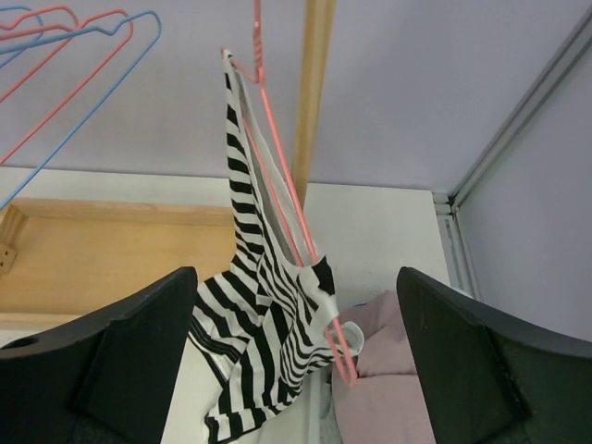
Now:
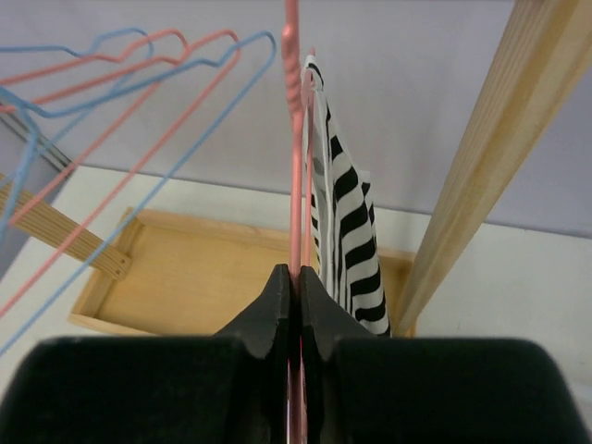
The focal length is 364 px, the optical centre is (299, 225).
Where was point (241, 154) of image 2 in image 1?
[131, 137]
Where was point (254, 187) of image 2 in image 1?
[146, 170]
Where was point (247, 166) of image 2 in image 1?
[137, 148]
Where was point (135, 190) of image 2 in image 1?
[11, 182]
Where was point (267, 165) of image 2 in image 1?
[158, 146]
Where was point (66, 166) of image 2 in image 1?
out of view
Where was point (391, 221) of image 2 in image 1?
hidden
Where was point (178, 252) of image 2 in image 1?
[70, 237]
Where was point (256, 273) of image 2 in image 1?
[157, 247]
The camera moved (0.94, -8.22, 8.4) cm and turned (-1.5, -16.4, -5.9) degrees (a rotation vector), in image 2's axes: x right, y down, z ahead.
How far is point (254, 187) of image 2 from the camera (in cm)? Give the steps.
In image 1: (146, 170)
Lens distortion: small
With the camera's turn undone = (146, 170) rotated by (1.5, 16.4, 5.9) degrees = (264, 155)
Shift in y = 155 - 187 = -32 px
Pixels from centre = 155 - 225 = -70 px
Depth = (focal length * move down - pixels from centre * move ahead) / shift = (364 * (-8.22) - (-70) * 8.4) / (-32) = (-2992.08 - (-588)) / (-32) = -2404.08 / (-32) = 75.1 cm
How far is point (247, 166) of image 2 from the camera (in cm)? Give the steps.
In image 1: (137, 148)
Lens distortion: small
With the camera's turn undone = (137, 148) rotated by (1.5, 16.4, 5.9) degrees = (258, 134)
Shift in y = 134 - 166 = -32 px
Pixels from centre = 134 - 225 = -91 px
Depth = (focal length * move down - pixels from centre * move ahead) / shift = (364 * (-8.22) - (-91) * 8.4) / (-32) = (-2992.08 - (-764.4)) / (-32) = -2227.68 / (-32) = 69.6 cm
